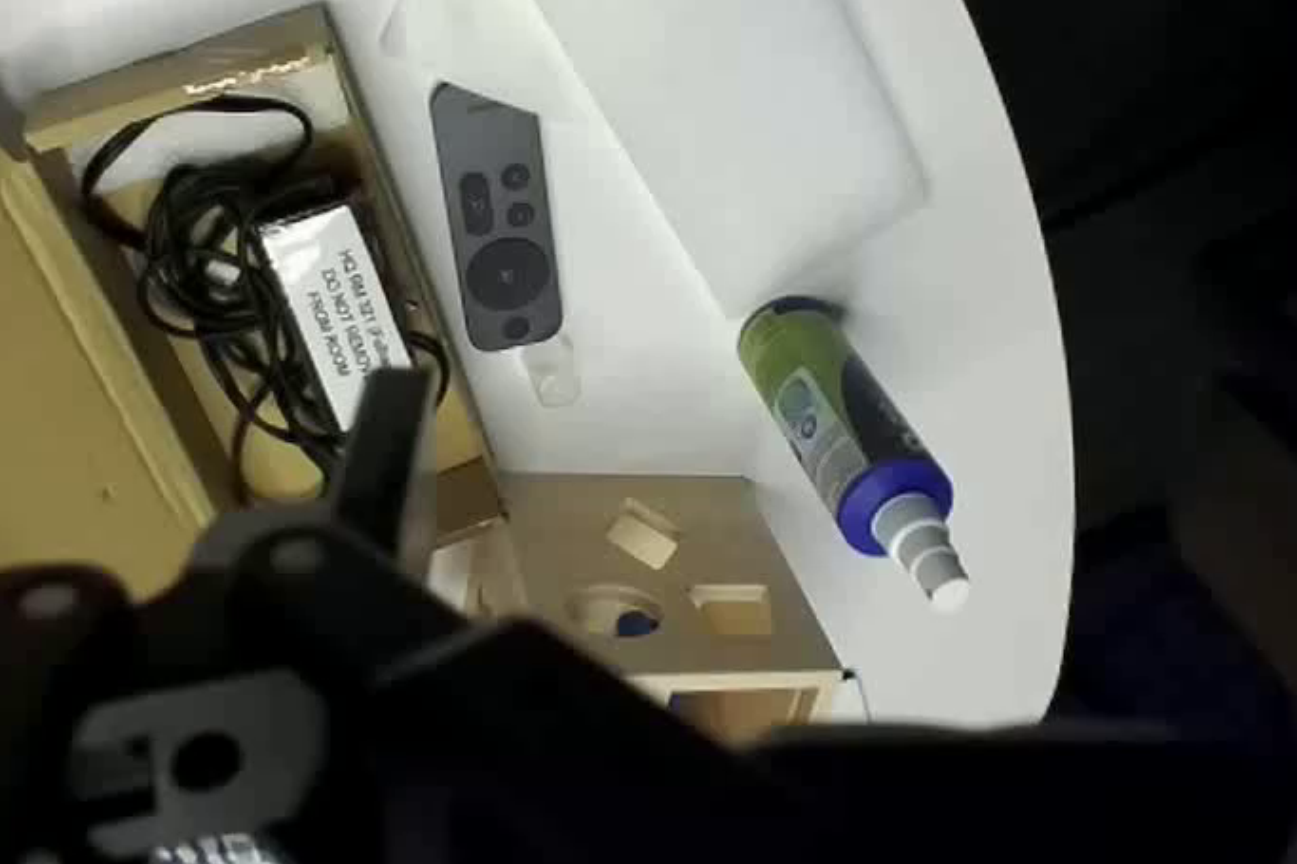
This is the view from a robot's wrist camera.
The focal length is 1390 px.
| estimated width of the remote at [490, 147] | 4.5 cm. |
